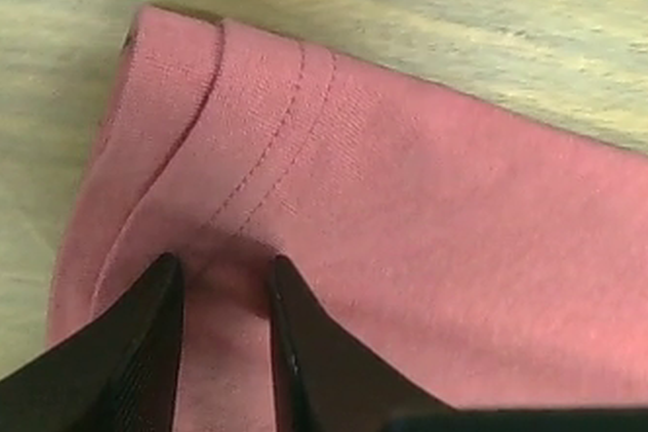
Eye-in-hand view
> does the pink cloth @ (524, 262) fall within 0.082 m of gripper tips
Yes.
